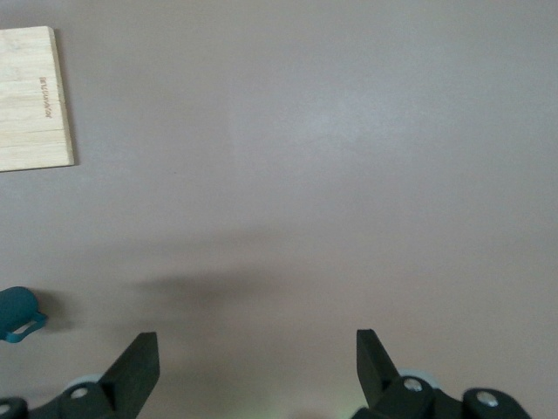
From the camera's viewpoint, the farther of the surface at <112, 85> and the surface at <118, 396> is the surface at <112, 85>.
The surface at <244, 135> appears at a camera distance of 602 millimetres.
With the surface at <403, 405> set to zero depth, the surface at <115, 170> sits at 520 millimetres.
